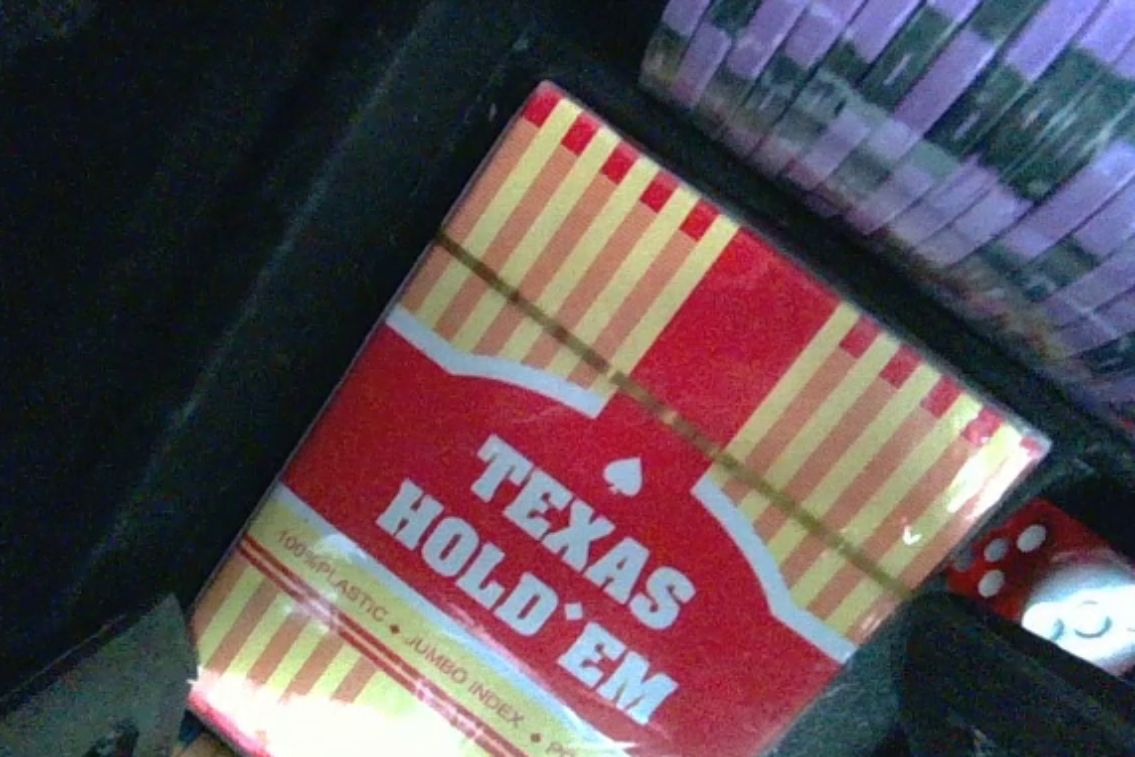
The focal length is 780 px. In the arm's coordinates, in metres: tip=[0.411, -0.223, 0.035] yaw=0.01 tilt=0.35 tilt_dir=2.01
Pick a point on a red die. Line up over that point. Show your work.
Red die: pixel (1042, 567)
Where the gripper would land: (542, 641)
Offset right in the image ≈ 0.057 m
Offset up in the image ≈ 0.010 m
Image right, in the arm's axes = (cos(yaw), sin(yaw)) = (cos(0.01), sin(0.01)) = (1.000, 0.010)
Image up, in the arm's axes = (-sin(yaw), cos(yaw)) = (-0.010, 1.000)
Move = offset right × image right + offset up × image up = 0.057 × (1.000, 0.010) + 0.010 × (-0.010, 1.000) = (0.057, 0.011) m
Goal = tip + move = (0.411, -0.223) + (0.057, 0.011) = (0.468, -0.212) m
Length of the move = √(0.057² + 0.011²) = 0.058 m
Lined up before the move (within 0.02 m)? 0.058 ≥ 0.02, so no
